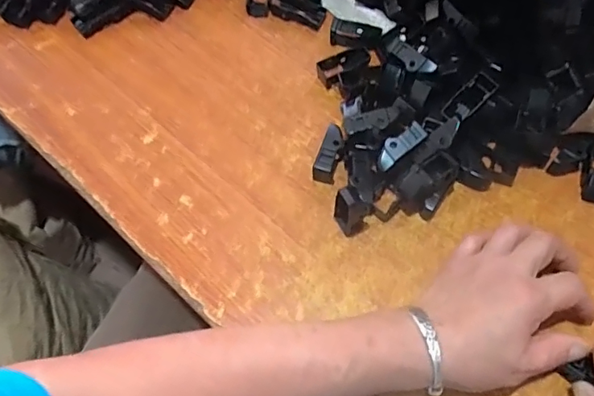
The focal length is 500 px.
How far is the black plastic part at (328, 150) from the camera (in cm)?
42.9
